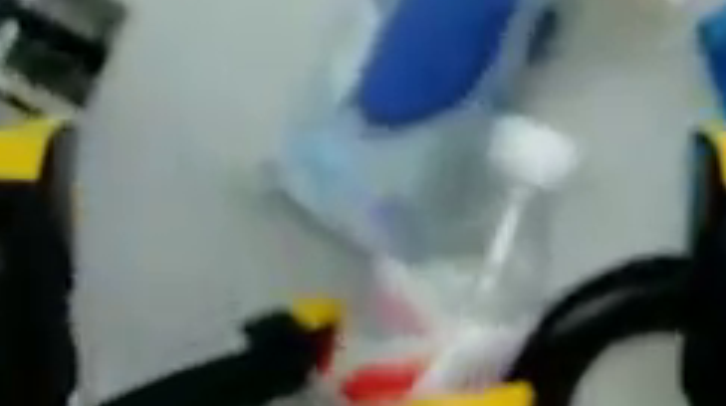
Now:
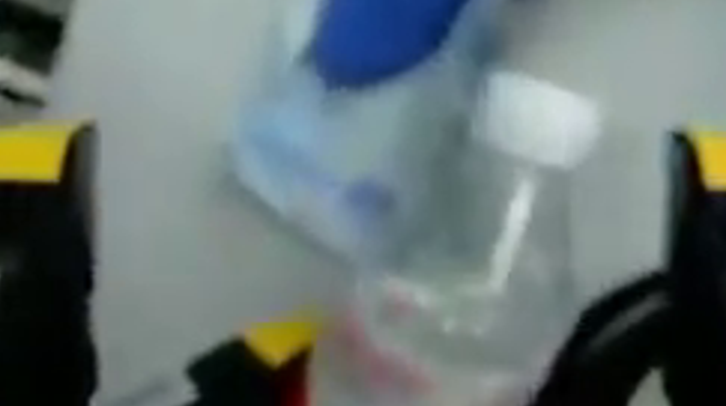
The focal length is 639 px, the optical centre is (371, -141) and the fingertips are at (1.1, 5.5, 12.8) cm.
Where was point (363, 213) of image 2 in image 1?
[388, 220]
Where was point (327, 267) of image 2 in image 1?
[354, 260]
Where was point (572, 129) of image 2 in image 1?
[560, 162]
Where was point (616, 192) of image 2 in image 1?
[588, 211]
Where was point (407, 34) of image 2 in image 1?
[440, 86]
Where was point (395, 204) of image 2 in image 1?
[415, 214]
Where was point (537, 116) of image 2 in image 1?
[534, 151]
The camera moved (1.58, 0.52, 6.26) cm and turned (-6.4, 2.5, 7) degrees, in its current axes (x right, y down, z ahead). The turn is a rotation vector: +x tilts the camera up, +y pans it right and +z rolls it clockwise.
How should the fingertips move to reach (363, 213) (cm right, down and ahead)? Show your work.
Match in image 1: (388, 220)
Lens distortion: too large to triangulate
Estimated depth ≈ 18.7 cm
Right of the camera ≈ -0.3 cm
Down from the camera ≈ 11.7 cm
Offset = (right, down, depth) − fingertips = (-0.3, 11.7, 18.7) − (1.1, 5.5, 12.8) = (-1.4, 6.2, 5.9) cm
Between the fingers? no
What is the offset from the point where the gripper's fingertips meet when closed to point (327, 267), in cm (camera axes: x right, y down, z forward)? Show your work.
Match in image 1: (354, 260)
Lens distortion: too large to triangulate
Estimated depth ≈ 20.1 cm
Right of the camera ≈ -1.6 cm
Down from the camera ≈ 15.1 cm
Offset = (right, down, depth) − fingertips = (-1.6, 15.1, 20.1) − (1.1, 5.5, 12.8) = (-2.7, 9.6, 7.3) cm
Between the fingers? no
